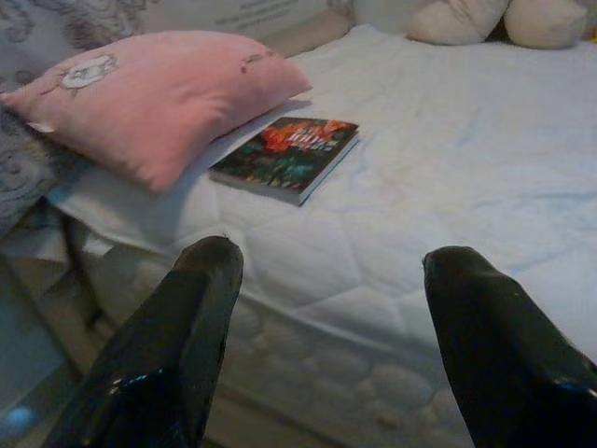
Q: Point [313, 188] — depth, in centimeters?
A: Maybe 48.7 cm.
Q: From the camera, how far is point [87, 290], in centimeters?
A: The depth is 66.2 cm.
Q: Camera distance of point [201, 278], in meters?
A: The camera is 0.076 m from point [201, 278].
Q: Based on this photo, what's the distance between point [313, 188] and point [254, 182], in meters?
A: My estimate is 0.077 m.
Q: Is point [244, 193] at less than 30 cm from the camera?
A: no
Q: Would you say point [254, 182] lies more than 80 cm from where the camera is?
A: no
